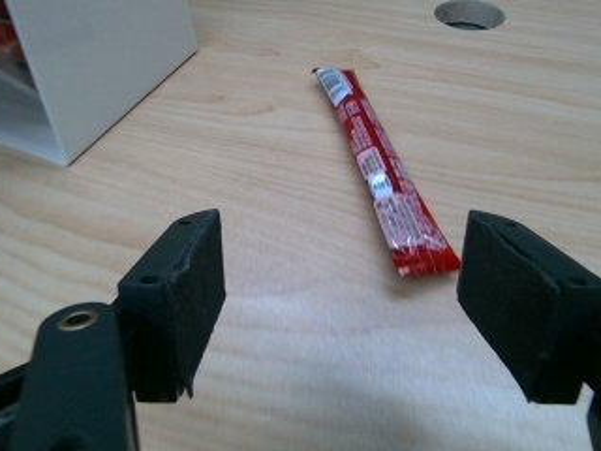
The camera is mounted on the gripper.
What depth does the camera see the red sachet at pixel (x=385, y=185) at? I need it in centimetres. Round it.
18

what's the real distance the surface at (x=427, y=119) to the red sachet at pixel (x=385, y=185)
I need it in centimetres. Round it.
7

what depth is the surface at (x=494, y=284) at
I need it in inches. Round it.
3

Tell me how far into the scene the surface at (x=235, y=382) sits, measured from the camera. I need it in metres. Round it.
0.14

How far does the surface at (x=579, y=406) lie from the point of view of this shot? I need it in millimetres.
126

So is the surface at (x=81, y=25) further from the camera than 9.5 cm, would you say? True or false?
true

